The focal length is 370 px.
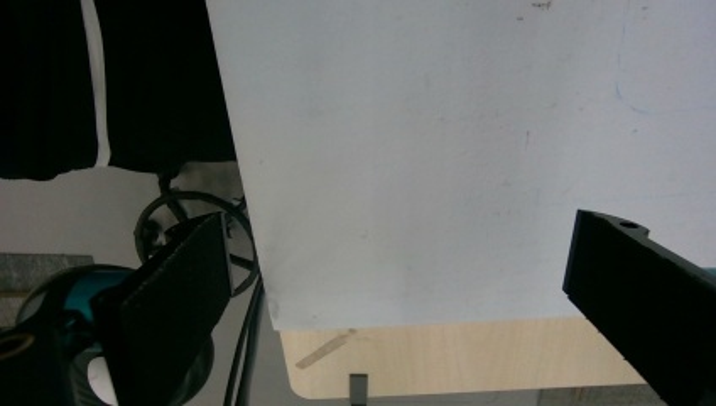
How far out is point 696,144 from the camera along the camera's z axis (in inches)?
11.79

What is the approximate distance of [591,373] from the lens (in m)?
0.426

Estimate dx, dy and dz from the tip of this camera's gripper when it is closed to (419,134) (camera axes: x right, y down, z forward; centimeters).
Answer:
(4.2, -6.5, 18.6)

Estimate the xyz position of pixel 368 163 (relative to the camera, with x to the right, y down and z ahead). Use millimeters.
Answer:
(10, -34, 308)

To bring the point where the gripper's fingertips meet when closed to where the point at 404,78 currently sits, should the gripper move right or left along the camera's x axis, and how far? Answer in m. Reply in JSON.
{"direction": "right", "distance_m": 0.028}

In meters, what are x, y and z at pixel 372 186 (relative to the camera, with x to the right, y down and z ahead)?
(0.014, -0.015, 0.316)

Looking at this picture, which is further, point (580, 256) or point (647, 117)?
point (647, 117)

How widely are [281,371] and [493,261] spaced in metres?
1.191

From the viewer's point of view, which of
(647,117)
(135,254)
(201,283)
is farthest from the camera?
(135,254)

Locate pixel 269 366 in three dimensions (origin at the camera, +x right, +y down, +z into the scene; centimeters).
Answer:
(-31.3, 58.2, 131.1)

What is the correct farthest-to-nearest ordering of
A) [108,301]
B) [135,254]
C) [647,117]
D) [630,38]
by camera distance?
[135,254]
[647,117]
[630,38]
[108,301]

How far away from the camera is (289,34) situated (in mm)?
271

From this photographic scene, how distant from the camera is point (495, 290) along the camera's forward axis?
35.5cm

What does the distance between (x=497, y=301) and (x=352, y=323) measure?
5.76 inches

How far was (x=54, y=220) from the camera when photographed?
3.705ft

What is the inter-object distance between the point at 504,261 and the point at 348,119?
0.639 ft

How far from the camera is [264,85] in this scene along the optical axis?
0.935 feet

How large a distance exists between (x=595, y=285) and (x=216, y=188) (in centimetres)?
106.8

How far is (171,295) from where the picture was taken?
74mm

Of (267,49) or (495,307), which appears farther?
(495,307)

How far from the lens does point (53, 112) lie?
37.5cm

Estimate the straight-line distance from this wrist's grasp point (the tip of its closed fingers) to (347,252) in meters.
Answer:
0.232

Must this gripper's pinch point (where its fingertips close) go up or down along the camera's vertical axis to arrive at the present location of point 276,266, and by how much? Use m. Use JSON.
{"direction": "down", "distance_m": 0.051}

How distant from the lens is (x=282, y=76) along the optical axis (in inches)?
11.12

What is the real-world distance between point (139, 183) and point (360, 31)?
1.035 m

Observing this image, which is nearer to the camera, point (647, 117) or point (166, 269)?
point (166, 269)

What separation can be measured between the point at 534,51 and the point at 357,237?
0.206 meters
